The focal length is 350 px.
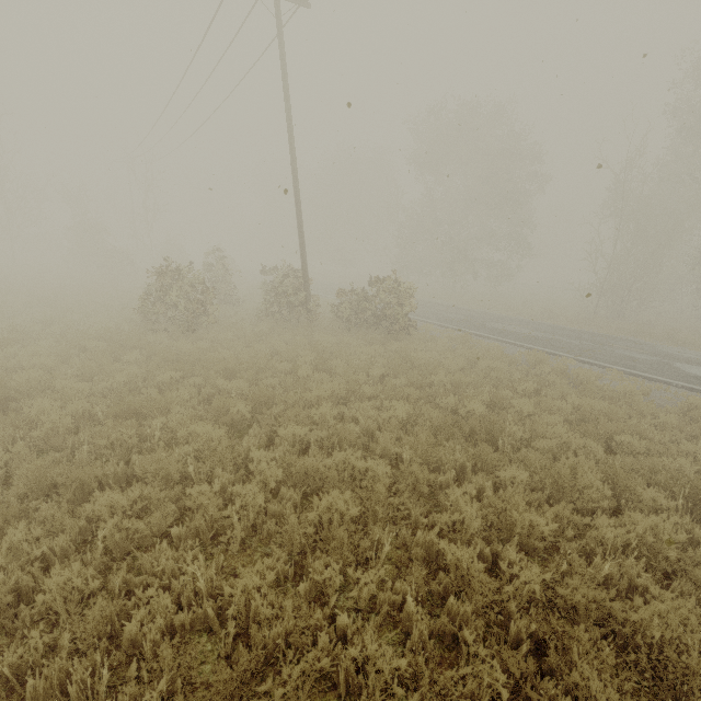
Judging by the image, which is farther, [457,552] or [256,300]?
[256,300]

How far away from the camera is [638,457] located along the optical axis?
6395mm

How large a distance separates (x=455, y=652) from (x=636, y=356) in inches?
596

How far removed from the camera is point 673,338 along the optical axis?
18750 millimetres

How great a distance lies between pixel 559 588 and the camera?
373 centimetres

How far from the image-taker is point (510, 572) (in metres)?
3.99

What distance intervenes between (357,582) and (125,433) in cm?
452

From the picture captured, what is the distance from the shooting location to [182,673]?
2990mm

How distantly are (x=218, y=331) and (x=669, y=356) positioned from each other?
18262mm

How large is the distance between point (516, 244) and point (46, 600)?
3224 centimetres

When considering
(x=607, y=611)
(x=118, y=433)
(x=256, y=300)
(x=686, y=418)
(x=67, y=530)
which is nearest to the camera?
(x=607, y=611)

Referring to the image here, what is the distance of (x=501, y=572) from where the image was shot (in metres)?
4.45

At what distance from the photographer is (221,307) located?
1769 cm

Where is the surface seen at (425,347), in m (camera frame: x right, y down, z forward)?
(2.94, -0.11, 13.72)

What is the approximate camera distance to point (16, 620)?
11.1 ft

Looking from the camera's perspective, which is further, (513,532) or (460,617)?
(513,532)

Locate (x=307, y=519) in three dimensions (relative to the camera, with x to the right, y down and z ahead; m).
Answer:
(-0.56, 2.18, 4.52)

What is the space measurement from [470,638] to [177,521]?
3914mm

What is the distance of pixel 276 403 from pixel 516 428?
532 centimetres

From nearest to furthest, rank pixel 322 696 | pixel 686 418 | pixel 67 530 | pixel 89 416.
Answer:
pixel 322 696
pixel 67 530
pixel 89 416
pixel 686 418

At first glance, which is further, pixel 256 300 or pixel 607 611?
pixel 256 300

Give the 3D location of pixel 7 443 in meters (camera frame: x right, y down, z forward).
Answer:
(-5.90, 1.59, 6.02)

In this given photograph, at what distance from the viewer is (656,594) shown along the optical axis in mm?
3887
